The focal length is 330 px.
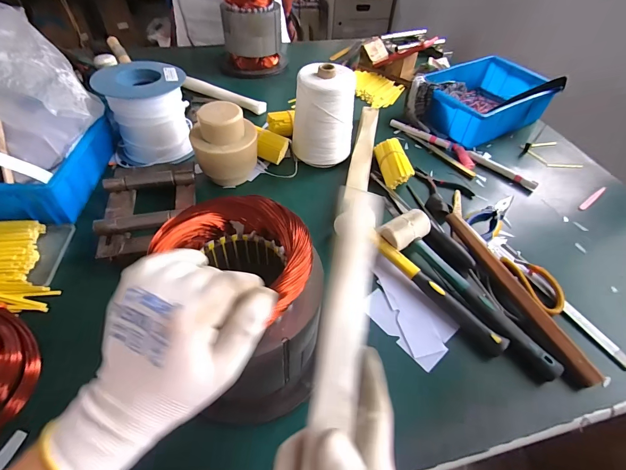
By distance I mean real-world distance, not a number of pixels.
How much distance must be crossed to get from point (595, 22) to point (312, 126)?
4.802ft

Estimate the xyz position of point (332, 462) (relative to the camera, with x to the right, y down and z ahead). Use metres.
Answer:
(0.012, 0.133, 0.194)

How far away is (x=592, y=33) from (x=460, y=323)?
1549mm

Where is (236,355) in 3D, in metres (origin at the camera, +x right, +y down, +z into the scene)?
(-0.050, 0.079, 0.216)

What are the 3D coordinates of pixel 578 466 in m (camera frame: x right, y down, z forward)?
(0.711, 0.619, 0.889)

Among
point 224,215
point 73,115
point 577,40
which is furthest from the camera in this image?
point 577,40

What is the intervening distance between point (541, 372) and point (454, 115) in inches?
20.75

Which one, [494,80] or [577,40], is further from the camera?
[577,40]

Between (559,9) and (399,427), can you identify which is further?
(559,9)

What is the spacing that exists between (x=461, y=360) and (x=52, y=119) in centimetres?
70.0

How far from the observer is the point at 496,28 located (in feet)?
5.894

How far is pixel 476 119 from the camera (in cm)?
67.9

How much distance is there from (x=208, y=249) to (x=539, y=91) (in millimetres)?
828

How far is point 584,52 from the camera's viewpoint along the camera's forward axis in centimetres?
136.2

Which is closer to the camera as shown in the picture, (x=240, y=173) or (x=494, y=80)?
(x=240, y=173)

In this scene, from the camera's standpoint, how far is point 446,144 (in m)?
0.730

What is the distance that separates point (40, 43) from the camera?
49.0cm

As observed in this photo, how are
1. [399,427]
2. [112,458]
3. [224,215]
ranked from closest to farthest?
[112,458] < [224,215] < [399,427]

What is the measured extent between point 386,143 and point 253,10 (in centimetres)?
53.4

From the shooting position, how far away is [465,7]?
6.449 feet

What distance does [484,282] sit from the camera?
0.496m

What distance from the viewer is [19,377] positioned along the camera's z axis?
14.64 inches

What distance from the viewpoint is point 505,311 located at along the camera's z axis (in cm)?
46.4
